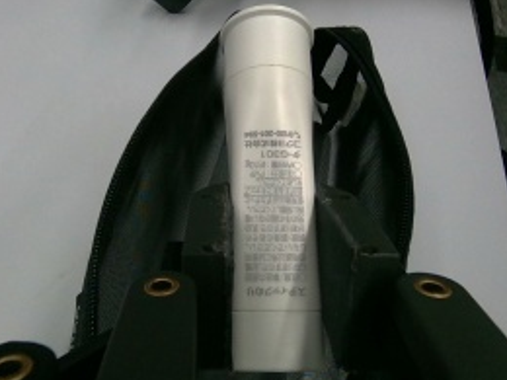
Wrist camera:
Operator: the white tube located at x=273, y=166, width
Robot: approx. 2.0 cm
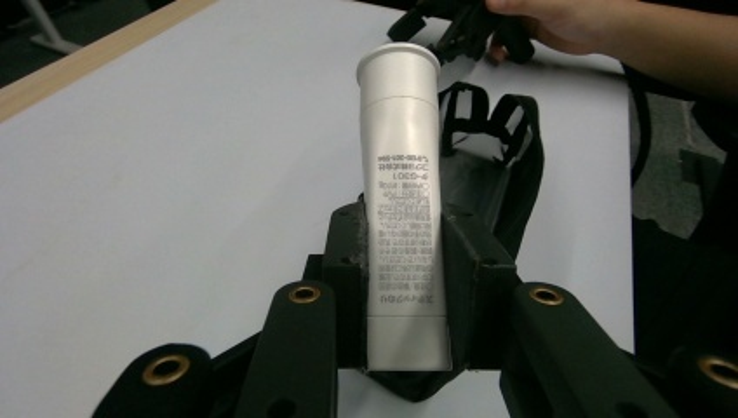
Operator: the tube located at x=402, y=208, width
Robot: approx. 1.9 cm
